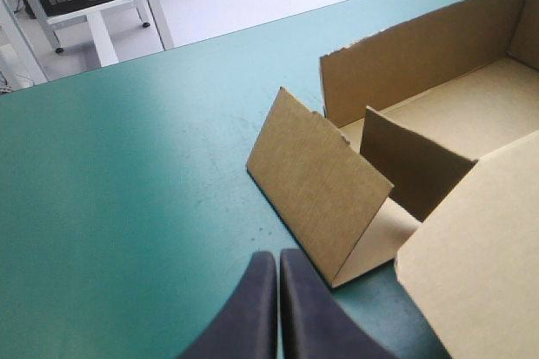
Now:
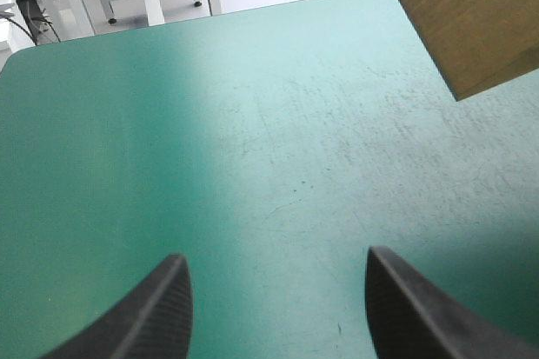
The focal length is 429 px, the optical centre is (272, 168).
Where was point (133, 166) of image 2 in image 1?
[83, 230]
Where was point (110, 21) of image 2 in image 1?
[57, 50]
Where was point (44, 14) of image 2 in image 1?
out of view
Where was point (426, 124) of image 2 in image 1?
hidden
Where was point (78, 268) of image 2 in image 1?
[32, 354]
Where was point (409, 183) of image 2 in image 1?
hidden
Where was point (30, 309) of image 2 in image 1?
out of view
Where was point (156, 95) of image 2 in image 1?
[102, 146]
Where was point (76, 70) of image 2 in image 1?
[16, 127]
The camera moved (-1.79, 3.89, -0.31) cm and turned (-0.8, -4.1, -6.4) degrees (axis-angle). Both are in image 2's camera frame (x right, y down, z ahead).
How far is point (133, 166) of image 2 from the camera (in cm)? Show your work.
In image 1: (83, 230)
Lens distortion: small
With the camera's turn undone = (83, 230) rotated by (0.8, 4.1, 6.4) degrees = (114, 203)
Parallax in y = 203 - 166 = 37 px
Pixels from centre = 203 - 168 = 35 px
Depth = (focal length · move down - pixels from centre · move ahead) / parallax = (429 · 3.89 - 35 · (-0.31)) / 37 = (1668.81 - (-10.85)) / 37 = 1679.66 / 37 = 45.4 cm
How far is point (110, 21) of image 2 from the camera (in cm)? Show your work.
In image 1: (57, 50)
Lens distortion: small
With the camera's turn undone = (57, 50) rotated by (0.8, 4.1, 6.4) degrees = (107, 26)
Parallax in y = 26 - 21 = 5 px, too small to triangulate
Estimated depth ≈ 279.4 cm
